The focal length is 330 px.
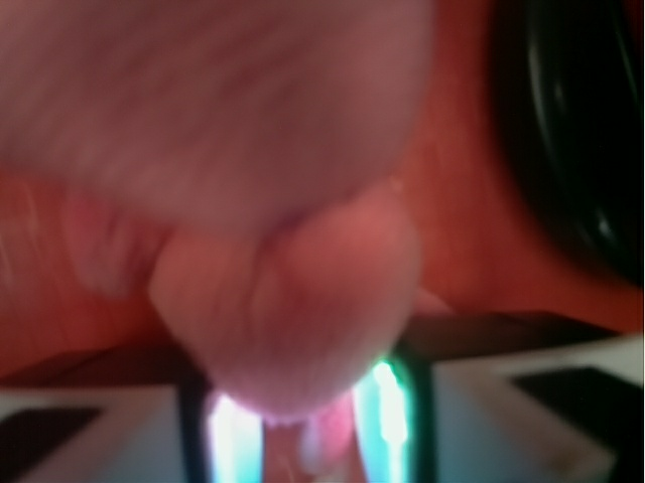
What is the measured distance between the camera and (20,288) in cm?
6.4

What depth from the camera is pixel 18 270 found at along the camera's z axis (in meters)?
0.064

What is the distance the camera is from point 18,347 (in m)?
0.065
